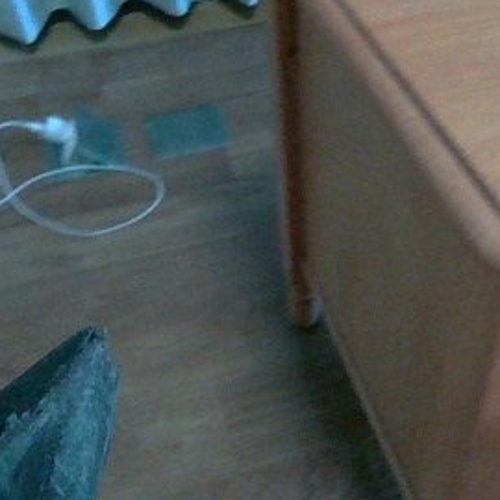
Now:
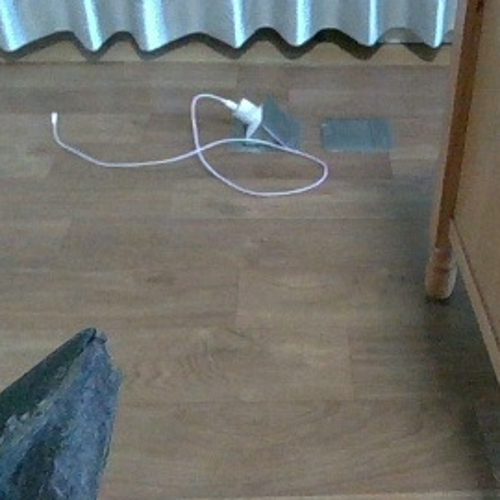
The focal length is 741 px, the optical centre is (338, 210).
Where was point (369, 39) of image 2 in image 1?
[179, 8]
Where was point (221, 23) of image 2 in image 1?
[4, 17]
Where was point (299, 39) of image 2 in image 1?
[100, 21]
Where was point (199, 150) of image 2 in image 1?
[11, 196]
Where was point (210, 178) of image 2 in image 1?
[31, 225]
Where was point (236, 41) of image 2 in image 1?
[27, 35]
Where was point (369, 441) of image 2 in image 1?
out of view
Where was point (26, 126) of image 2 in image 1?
out of view
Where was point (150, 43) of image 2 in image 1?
out of view
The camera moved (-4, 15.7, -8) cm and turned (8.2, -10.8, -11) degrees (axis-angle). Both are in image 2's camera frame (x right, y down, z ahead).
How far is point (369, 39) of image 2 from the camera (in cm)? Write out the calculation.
Match in image 1: (179, 8)
Lens distortion: small
Without the rotation = (179, 8) rotated by (-8.2, 10.8, 11) degrees = (352, 108)
Parallax in y = 108 - 39 = 69 px
Pixels from centre = 108 - 210 = -102 px
Depth = (focal length * move down - pixels from centre * move ahead) / parallax = (741 * 15.7 - (-102) * (-8)) / 69 = (11633.7 - 816) / 69 = 10817.7 / 69 = 156.8 cm
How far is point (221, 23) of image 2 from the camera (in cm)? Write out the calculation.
Match in image 1: (4, 17)
Lens distortion: small
Without the rotation = (4, 17) rotated by (-8.2, 10.8, 11) degrees = (196, 93)
Parallax in y = 93 - 23 = 70 px
Pixels from centre = 93 - 210 = -117 px
Depth = (focal length * move down - pixels from centre * move ahead) / parallax = (741 * 15.7 - (-117) * (-8)) / 70 = (11633.7 - 936) / 70 = 10697.7 / 70 = 152.8 cm
